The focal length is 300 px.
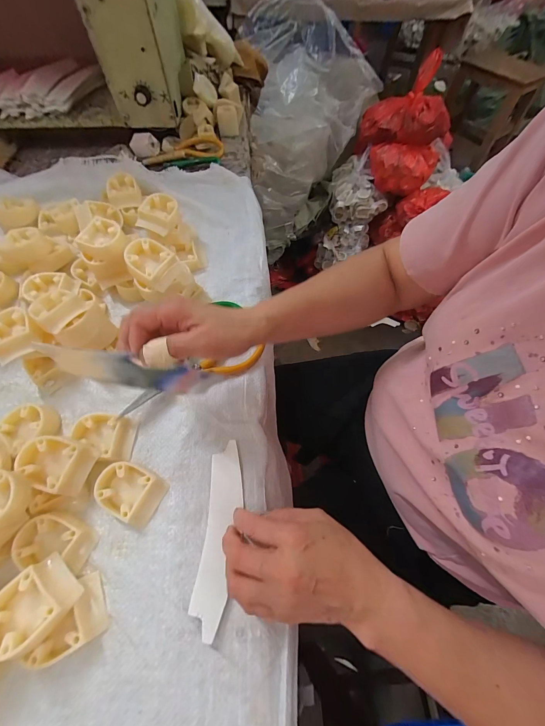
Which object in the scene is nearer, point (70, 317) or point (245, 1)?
point (70, 317)

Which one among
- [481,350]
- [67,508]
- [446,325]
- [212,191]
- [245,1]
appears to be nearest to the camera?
[481,350]

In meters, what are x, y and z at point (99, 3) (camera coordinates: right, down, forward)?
(-0.243, -0.505, 0.397)

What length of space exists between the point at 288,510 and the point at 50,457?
0.239 m

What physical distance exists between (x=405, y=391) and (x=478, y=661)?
0.672 ft

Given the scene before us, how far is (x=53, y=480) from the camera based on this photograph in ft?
0.910

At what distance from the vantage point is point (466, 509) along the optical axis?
8.98 inches

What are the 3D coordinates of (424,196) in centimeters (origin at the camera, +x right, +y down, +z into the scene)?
(51.4, -57.3, 100.9)

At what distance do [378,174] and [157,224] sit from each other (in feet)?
3.102

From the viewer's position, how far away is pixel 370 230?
1.164 meters

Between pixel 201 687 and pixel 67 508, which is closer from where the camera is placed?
pixel 201 687

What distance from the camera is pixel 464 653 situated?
0.214 metres

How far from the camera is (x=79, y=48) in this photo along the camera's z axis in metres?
0.664

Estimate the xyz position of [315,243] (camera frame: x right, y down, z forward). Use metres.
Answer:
(0.182, -0.517, 1.262)

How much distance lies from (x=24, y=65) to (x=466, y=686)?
1.335 m

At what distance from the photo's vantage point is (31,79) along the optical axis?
1.810ft

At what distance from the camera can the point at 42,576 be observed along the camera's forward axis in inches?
9.75

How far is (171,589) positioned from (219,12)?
1.579m

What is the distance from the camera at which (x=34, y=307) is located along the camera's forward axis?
32.0 centimetres

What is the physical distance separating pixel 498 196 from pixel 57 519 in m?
0.456

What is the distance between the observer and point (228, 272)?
0.434m

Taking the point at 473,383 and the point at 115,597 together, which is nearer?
the point at 473,383

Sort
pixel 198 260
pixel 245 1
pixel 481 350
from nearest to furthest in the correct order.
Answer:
pixel 481 350 → pixel 198 260 → pixel 245 1
